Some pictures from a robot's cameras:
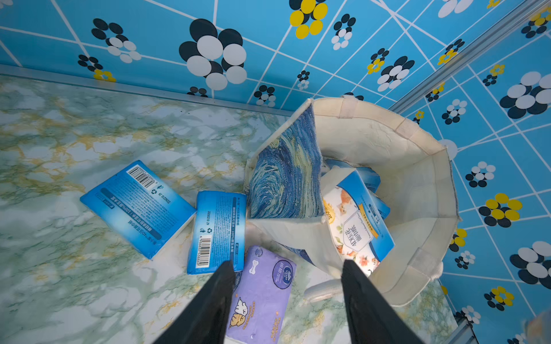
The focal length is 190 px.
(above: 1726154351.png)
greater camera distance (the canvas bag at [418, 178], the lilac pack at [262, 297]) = the canvas bag
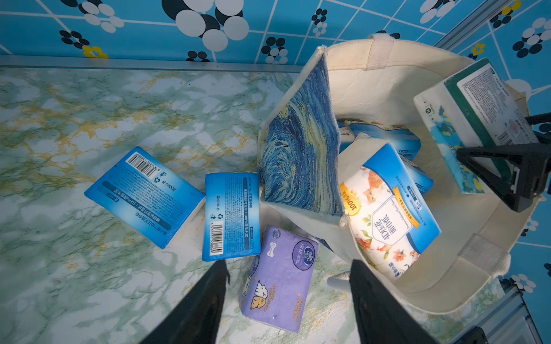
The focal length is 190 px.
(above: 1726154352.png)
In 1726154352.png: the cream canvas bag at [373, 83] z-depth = 26 centimetres
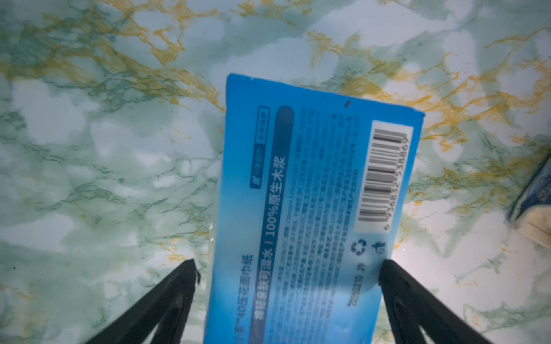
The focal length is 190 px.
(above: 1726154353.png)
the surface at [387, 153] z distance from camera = 8 centimetres
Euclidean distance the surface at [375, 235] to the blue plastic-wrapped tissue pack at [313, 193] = 4 centimetres
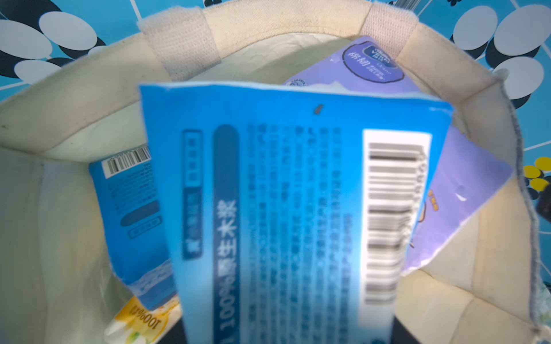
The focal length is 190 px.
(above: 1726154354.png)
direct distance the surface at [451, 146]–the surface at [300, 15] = 14 centimetres
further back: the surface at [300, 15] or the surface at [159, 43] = the surface at [300, 15]
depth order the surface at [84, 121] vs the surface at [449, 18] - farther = the surface at [449, 18]
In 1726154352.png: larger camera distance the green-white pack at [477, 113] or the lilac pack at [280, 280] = the lilac pack
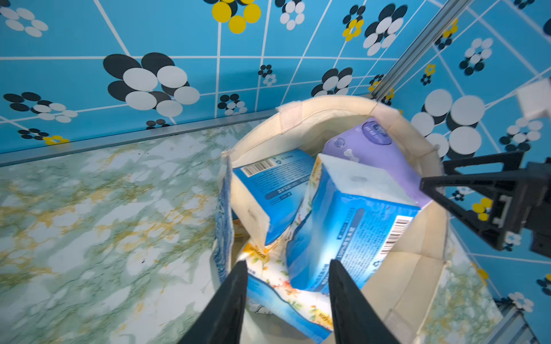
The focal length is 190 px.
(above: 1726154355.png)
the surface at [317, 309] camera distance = 21 centimetres
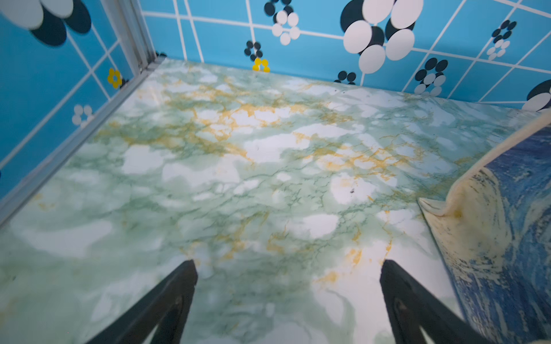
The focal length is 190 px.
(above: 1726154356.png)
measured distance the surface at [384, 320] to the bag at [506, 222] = 13 centimetres
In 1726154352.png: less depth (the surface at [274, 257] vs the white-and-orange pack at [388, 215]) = the white-and-orange pack at [388, 215]
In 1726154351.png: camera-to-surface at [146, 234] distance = 30 centimetres
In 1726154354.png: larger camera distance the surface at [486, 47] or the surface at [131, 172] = the surface at [486, 47]
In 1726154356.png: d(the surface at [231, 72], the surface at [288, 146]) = 20 centimetres
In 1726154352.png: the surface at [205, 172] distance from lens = 39 centimetres
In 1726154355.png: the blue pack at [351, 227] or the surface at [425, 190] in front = the blue pack at [351, 227]
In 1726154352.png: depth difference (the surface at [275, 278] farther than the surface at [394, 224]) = 11 centimetres
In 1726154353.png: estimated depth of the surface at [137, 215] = 15 centimetres
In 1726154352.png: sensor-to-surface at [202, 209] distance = 37 centimetres
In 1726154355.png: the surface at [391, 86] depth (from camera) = 73 centimetres
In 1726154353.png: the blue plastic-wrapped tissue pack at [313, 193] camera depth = 8 centimetres
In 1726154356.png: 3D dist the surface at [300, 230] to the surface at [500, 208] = 18 centimetres
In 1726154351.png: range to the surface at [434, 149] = 39 centimetres
